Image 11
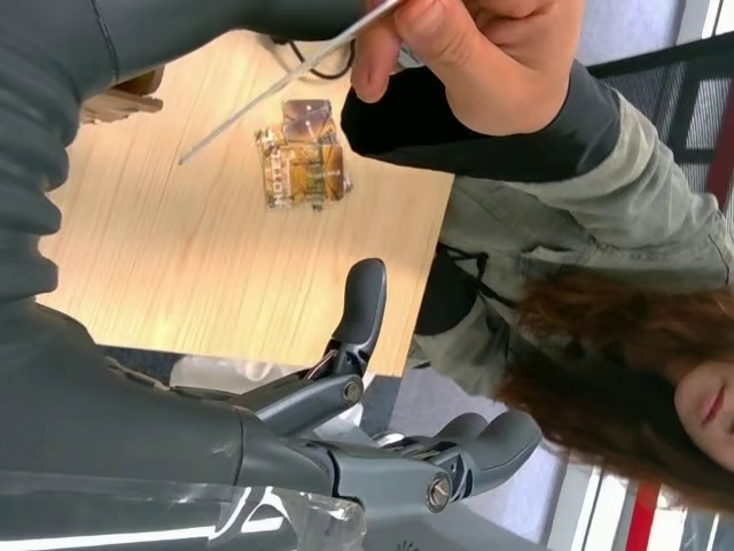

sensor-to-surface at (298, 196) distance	45.3 cm
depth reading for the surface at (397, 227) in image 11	55.1 cm
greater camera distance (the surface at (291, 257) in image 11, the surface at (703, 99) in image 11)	the surface at (703, 99) in image 11
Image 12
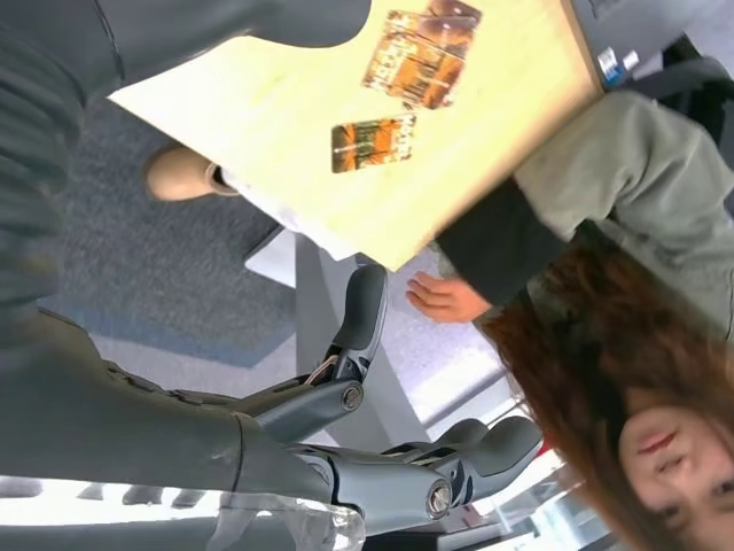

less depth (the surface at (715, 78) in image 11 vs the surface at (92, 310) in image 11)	the surface at (92, 310) in image 11
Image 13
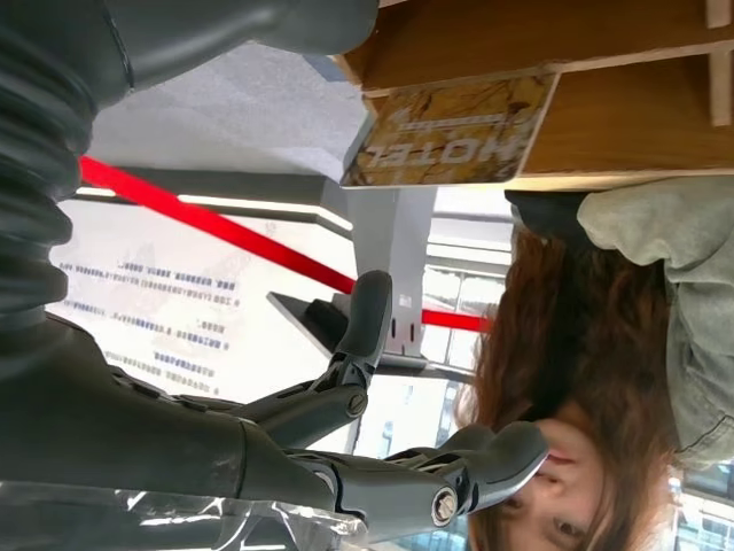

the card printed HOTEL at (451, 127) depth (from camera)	13.0 cm
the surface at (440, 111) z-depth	13.7 cm
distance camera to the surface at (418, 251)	132.9 cm
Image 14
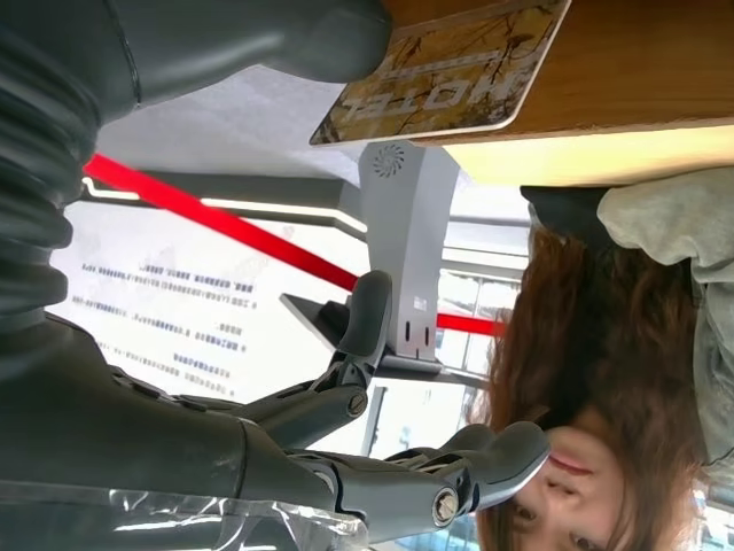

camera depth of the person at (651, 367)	50.6 cm
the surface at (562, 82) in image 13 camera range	14.5 cm
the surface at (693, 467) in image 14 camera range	48.1 cm
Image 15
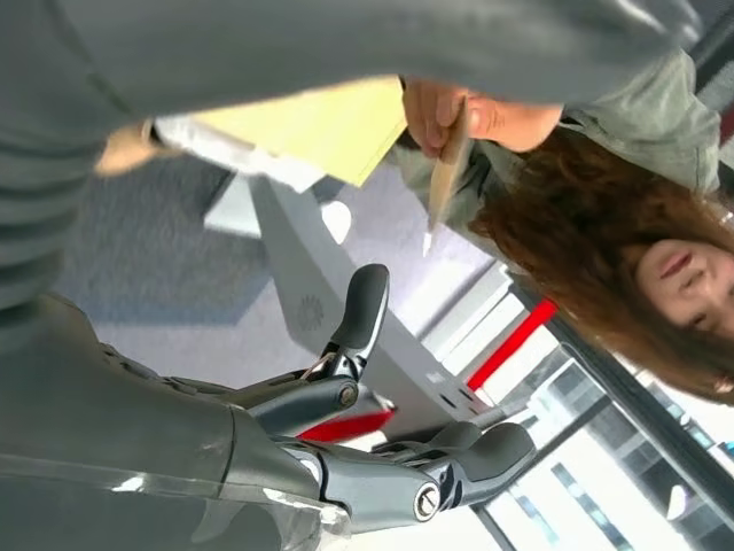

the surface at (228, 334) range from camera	194.8 cm
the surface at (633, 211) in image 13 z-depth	45.6 cm
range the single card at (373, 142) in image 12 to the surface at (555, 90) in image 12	21.0 cm
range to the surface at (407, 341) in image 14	120.1 cm
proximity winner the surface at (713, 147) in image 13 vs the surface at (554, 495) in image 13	the surface at (713, 147) in image 13
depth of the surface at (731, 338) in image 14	41.5 cm
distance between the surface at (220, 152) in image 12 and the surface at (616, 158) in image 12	39.1 cm
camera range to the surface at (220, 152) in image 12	42.0 cm
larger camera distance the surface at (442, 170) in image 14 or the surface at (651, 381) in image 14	the surface at (442, 170) in image 14
